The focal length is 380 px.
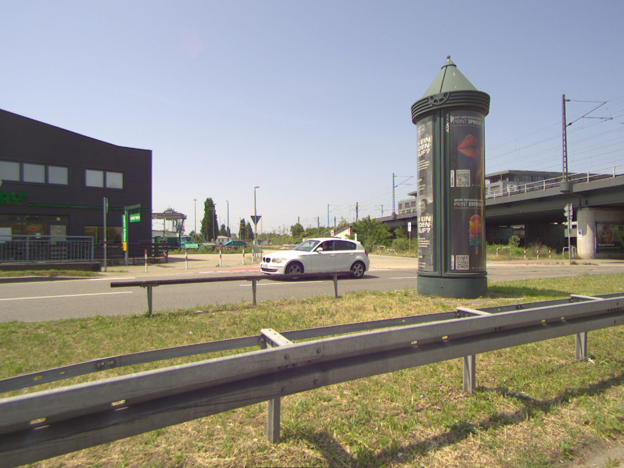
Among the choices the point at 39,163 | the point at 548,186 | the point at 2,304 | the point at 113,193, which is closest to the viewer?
the point at 2,304

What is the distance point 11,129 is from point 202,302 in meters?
20.9

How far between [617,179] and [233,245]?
4299 cm

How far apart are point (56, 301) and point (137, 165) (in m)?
19.8

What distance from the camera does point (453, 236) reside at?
8562mm

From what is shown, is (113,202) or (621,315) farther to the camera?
(113,202)

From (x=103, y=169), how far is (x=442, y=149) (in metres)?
22.4

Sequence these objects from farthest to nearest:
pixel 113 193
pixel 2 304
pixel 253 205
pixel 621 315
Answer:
1. pixel 253 205
2. pixel 113 193
3. pixel 2 304
4. pixel 621 315

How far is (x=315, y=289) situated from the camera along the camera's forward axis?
10.2 meters

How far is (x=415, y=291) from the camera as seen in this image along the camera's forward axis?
360 inches

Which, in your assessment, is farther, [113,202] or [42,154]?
[113,202]

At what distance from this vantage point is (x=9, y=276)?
10810mm

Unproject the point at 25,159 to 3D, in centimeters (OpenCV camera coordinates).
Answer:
(-1638, -406, 2112)

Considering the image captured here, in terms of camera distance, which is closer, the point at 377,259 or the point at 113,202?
the point at 377,259

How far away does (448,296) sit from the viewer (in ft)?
27.5

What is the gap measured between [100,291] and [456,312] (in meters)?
7.99

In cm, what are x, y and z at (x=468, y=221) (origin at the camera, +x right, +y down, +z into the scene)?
(343, -27, 864)

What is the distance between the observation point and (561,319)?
3.90 m

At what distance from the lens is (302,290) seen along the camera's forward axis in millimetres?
10046

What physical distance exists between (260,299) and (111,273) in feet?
25.3

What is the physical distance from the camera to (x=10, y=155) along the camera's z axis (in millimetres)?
20613

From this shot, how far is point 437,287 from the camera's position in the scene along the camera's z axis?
340 inches

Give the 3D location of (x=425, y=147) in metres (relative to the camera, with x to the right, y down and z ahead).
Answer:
(2.57, -1.89, 8.89)
